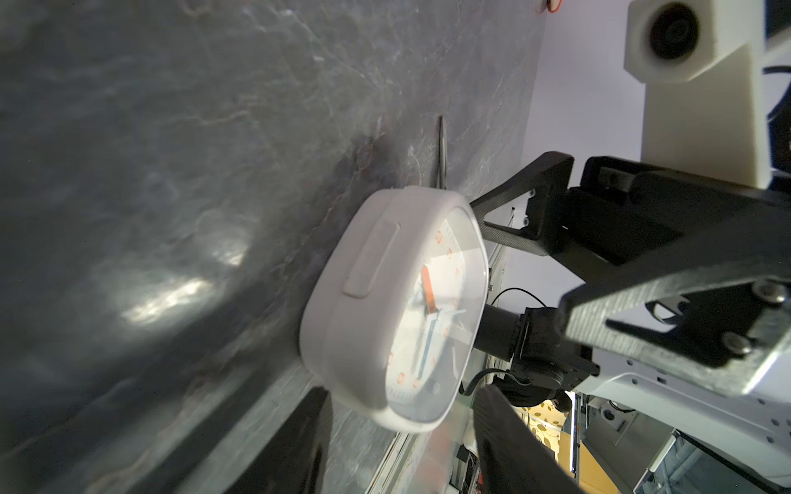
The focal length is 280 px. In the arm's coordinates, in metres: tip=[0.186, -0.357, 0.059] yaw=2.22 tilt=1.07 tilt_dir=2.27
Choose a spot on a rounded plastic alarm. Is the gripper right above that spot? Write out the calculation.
Rounded plastic alarm: pixel (391, 318)
Spot straight below the gripper: (311, 354)
Error right in the picture ≈ 0.002 m
Error up in the picture ≈ 0.030 m
Picture right, in the arm's axes = (cos(yaw), sin(yaw)) = (cos(2.22), sin(2.22)) = (-0.605, 0.797)
Picture up, in the arm's axes = (-sin(yaw), cos(yaw)) = (-0.797, -0.605)
Move = error right × picture right + error up × picture up = 0.002 × (-0.605, 0.797) + 0.030 × (-0.797, -0.605) = (-0.025, -0.017) m
Target = tip + move = (0.186, -0.357) + (-0.025, -0.017) = (0.161, -0.374) m
Length of the move = √((-0.025)² + (-0.017)²) = 0.030 m
Lined up (within 0.02 m)? 0.030 ≥ 0.02, so no
